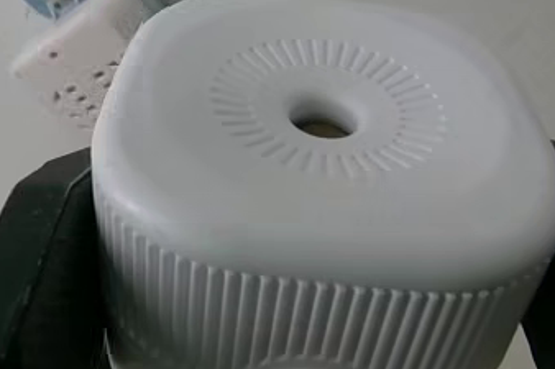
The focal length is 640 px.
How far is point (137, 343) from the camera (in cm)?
7.6
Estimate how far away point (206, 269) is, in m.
0.065
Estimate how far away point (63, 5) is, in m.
0.317
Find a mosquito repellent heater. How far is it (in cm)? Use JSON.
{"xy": [330, 182], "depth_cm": 7.1}
